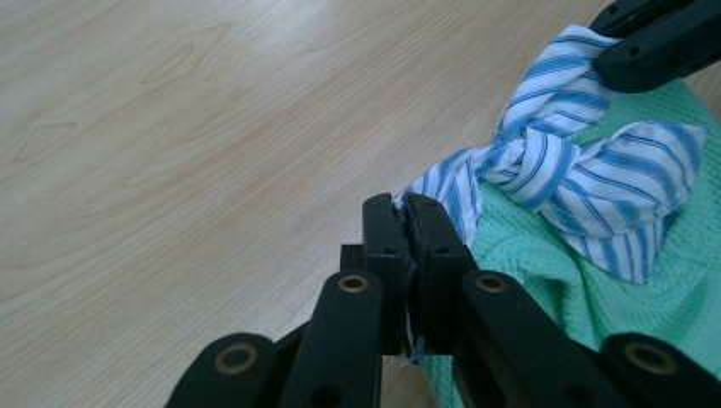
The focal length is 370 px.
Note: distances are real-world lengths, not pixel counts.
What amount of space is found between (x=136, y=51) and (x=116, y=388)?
173 millimetres

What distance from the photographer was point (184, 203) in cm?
16.9

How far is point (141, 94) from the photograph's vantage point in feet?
0.64

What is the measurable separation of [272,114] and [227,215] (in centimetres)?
5.8

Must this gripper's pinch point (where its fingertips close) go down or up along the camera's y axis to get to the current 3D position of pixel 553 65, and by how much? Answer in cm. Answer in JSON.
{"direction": "up", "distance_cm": 5.5}

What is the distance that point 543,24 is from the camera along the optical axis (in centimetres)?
21.8

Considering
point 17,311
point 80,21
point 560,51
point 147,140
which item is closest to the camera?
point 560,51

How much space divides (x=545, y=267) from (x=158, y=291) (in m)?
0.15

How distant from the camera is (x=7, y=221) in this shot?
165 millimetres

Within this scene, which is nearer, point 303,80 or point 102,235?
point 102,235

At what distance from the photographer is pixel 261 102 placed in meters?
0.19

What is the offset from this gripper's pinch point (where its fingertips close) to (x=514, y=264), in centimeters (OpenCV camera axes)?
(4.5, 1.4, 1.7)

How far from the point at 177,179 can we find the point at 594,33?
180mm

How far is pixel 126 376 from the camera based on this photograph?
140 mm

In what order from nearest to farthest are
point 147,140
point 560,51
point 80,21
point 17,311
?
point 560,51 < point 17,311 < point 147,140 < point 80,21

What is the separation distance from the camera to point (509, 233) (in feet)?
0.45

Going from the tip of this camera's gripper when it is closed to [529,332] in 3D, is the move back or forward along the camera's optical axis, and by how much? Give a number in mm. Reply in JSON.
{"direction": "back", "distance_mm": 56}

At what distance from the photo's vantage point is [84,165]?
17.7 cm

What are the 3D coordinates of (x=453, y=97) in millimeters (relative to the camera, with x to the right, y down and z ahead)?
(49, -56, 195)

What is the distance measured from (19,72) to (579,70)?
27.3cm

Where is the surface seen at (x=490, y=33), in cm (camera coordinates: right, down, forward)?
(7.6, -10.0, 21.4)

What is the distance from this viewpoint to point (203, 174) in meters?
0.18

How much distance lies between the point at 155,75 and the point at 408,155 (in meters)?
0.14

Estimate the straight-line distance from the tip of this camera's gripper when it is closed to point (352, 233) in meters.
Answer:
0.05

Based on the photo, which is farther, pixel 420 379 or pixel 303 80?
pixel 303 80

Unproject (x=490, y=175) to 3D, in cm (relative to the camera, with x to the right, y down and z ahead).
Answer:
(4.5, -1.0, 12.9)
